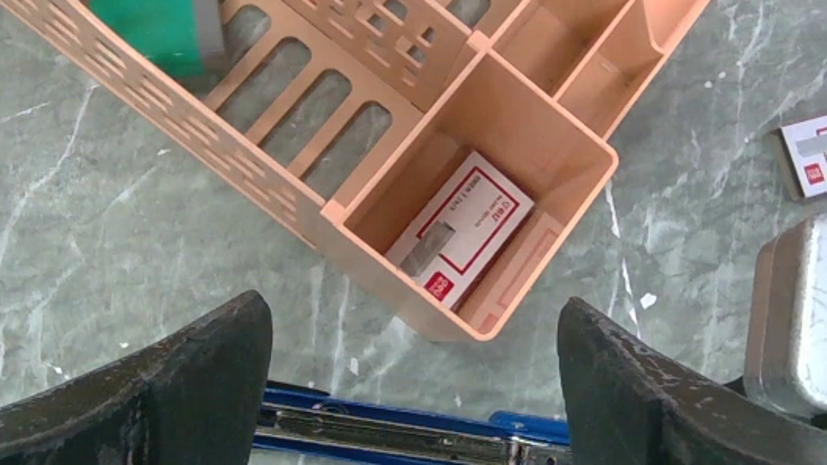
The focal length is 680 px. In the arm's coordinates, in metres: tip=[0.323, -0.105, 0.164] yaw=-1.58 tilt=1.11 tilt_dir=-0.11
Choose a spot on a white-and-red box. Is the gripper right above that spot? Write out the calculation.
White-and-red box: pixel (459, 229)
Going straight down, the gripper lands at: (356, 341)
Offset right in the picture ~ 0.042 m
Offset up in the picture ~ 0.049 m
Picture right, in the arm's axes = (cos(yaw), sin(yaw)) = (cos(-1.58), sin(-1.58)) = (-0.009, -1.000)
Picture up, in the arm's axes = (-sin(yaw), cos(yaw)) = (1.000, -0.009)
Move = offset right * picture right + offset up * picture up = 0.042 * (-0.009, -1.000) + 0.049 * (1.000, -0.009) = (0.049, -0.042) m
Target = tip + move = (0.323, -0.105) + (0.049, -0.042) = (0.372, -0.147) m
Distance to move = sqrt(0.049**2 + (-0.042)**2) = 0.065 m
Lined up (within 0.02 m)? 0.065 >= 0.02, so no
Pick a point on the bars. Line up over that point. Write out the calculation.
Bars: pixel (404, 436)
Going straight down, the gripper lands at: (356, 341)
Offset right in the picture ~ 0.020 m
Offset up in the picture ~ -0.039 m
Picture right, in the arm's axes = (cos(yaw), sin(yaw)) = (cos(-1.58), sin(-1.58)) = (-0.009, -1.000)
Picture up, in the arm's axes = (-sin(yaw), cos(yaw)) = (1.000, -0.009)
Move = offset right * picture right + offset up * picture up = 0.020 * (-0.009, -1.000) + (-0.039) * (1.000, -0.009) = (-0.039, -0.020) m
Target = tip + move = (0.323, -0.105) + (-0.039, -0.020) = (0.284, -0.125) m
Distance to move = sqrt((-0.039)**2 + (-0.020)**2) = 0.044 m
Lined up before the move (within 0.02 m)? 0.044 >= 0.02, so no
